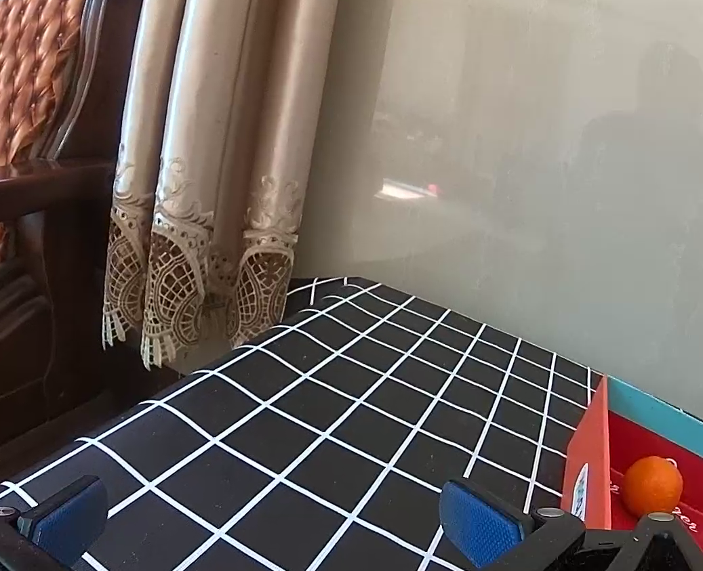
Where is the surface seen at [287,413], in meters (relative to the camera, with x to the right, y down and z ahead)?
(-0.035, 0.071, 0.274)

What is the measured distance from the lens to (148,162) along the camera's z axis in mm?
481

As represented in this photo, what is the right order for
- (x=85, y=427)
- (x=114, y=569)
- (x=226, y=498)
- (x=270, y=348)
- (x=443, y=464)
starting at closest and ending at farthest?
(x=114, y=569)
(x=226, y=498)
(x=443, y=464)
(x=270, y=348)
(x=85, y=427)

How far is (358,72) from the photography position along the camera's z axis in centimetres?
55.9

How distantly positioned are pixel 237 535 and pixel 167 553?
0.030m

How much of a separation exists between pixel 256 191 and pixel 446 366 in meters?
0.288

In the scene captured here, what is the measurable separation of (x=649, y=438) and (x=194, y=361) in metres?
0.471

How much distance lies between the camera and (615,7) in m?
0.429

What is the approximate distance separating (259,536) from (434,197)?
0.440 m

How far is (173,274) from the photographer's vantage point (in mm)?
500

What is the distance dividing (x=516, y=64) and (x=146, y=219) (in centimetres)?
43.0

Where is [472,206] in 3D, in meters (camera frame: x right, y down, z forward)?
(0.133, -0.087, 0.540)

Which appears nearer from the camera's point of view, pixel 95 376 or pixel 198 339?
pixel 198 339

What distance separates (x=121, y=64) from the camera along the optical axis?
54.4 centimetres

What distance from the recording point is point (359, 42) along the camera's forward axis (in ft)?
1.805

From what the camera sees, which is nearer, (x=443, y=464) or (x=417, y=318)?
(x=443, y=464)

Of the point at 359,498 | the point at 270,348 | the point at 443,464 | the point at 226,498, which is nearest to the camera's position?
the point at 226,498

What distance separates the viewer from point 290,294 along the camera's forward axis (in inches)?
23.00

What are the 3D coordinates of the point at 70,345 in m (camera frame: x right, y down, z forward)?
(-0.361, 0.070, 0.581)

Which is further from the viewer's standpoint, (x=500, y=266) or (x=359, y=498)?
(x=500, y=266)

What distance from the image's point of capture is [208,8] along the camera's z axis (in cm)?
42.9

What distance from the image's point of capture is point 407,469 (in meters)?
0.252

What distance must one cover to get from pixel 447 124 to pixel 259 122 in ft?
0.670
